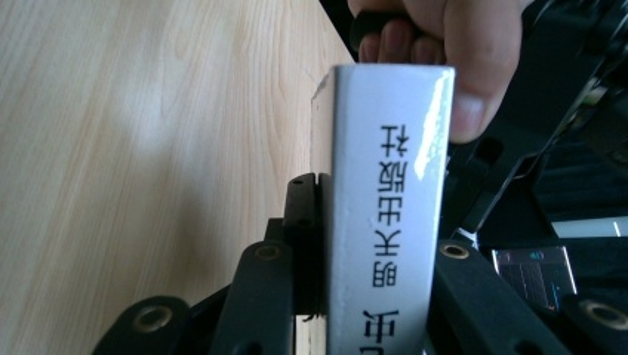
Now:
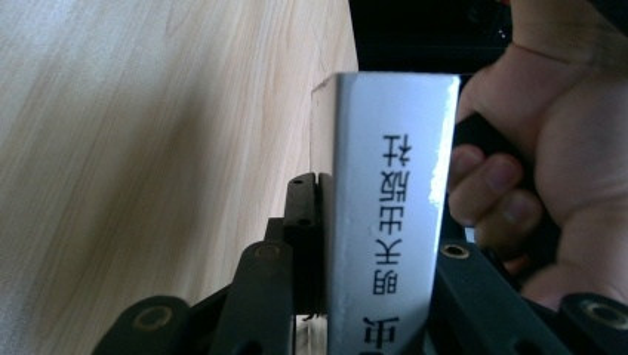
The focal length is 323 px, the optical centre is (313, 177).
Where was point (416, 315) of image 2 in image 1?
moved
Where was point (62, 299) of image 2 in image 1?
hidden
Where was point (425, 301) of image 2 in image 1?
moved
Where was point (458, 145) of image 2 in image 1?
hidden
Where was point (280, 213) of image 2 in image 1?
hidden
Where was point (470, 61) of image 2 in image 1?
hidden
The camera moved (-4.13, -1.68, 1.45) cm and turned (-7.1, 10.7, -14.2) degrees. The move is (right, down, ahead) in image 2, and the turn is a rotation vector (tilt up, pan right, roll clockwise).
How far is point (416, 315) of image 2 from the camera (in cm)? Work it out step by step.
In image 1: it moved, so can't triangulate
Depth by eye ≈ 6.2 cm
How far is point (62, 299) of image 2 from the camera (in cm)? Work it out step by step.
In image 1: hidden, so can't triangulate
Depth by eye ≈ 12.7 cm
